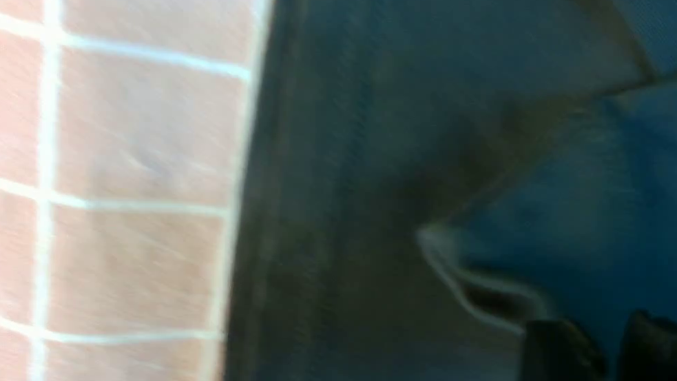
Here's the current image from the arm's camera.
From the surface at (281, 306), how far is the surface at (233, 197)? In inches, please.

My estimate is 1.5in.

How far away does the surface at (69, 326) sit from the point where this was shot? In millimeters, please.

It's about 185mm away.

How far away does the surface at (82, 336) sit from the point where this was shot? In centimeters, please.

The camera is 18.6cm from the surface at (82, 336).

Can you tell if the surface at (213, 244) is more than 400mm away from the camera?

no

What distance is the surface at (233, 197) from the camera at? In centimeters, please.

It's about 17.8cm away.

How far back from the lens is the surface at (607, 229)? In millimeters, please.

Approximately 191mm.

